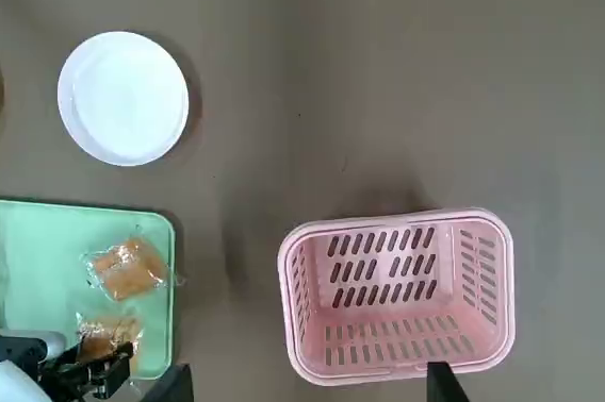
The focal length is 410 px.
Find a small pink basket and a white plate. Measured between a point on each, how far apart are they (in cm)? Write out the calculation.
Small pink basket: at (388, 295), depth ≈ 64.3 cm
White plate: at (123, 89), depth ≈ 58.9 cm
Offset in the image plane ≈ 49.3 cm
Depth offset = 64.3 - 58.9 = 5.4 cm
Straight-line distance = sqrt(offset in the image plane^2 + depth offset^2) = sqrt(49.3^2 + 5.4^2) = 49.6 cm
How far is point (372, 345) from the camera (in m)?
0.566
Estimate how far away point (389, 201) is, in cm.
62.1
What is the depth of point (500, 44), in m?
0.591
